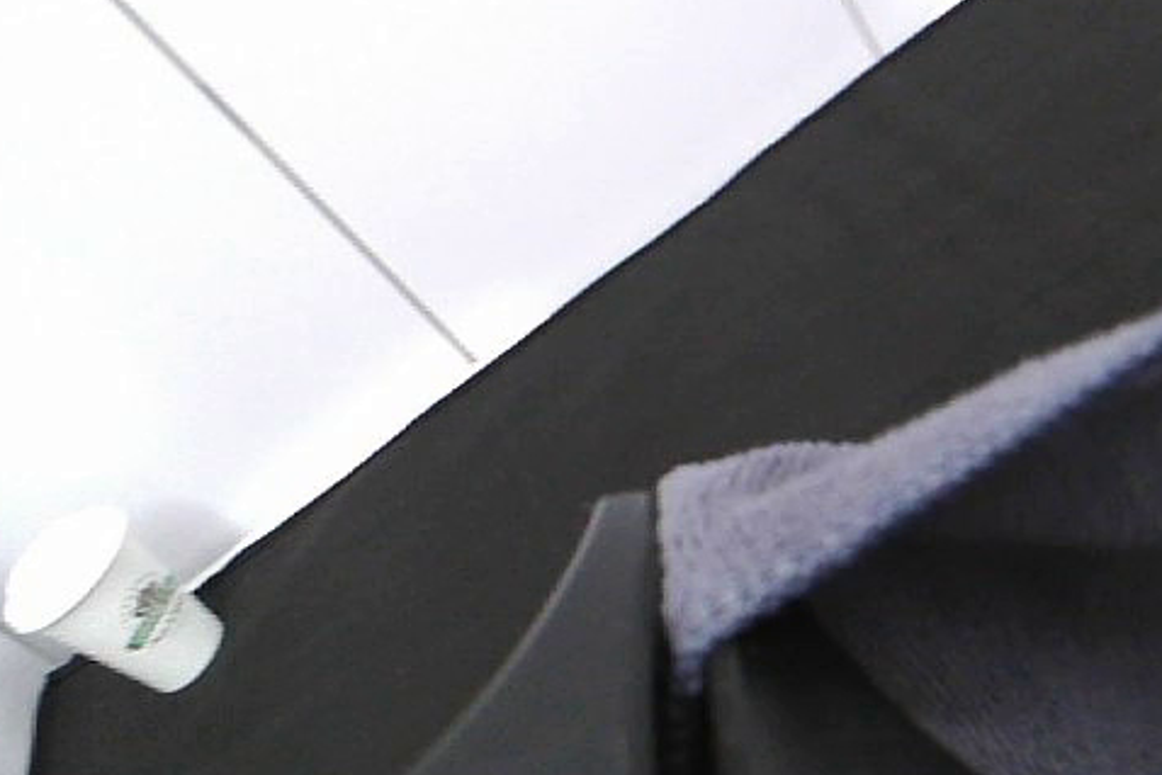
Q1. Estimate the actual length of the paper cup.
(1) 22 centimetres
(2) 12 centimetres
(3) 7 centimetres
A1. (2) 12 centimetres

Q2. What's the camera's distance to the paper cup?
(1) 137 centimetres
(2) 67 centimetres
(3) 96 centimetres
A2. (2) 67 centimetres

